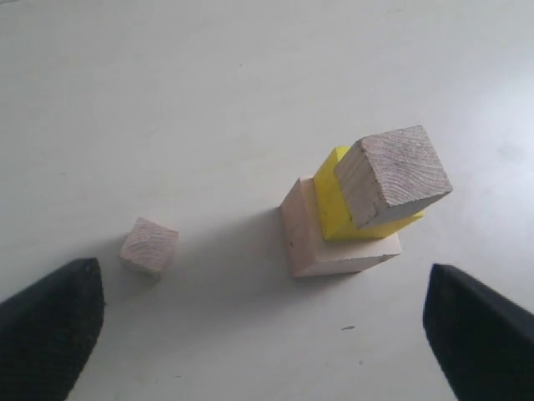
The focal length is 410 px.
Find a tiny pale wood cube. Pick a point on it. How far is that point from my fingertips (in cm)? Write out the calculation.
Where the fingertips would meet: at (271, 291), depth ≈ 12.0 cm
Tiny pale wood cube: at (147, 251), depth ≈ 35.5 cm
Ahead = object depth - fingertip depth = 35.5 - 12.0 = 23.5 cm
Right of the fingertips ≈ -10.3 cm
Down from the fingertips ≈ 2.8 cm
Straight-line distance = √(ahead² + right² + down²) = √(23.5² + (-10.3)² + 2.8²) = 25.8 cm
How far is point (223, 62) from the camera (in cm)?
50.1
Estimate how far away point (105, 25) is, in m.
0.487
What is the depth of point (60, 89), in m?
0.443
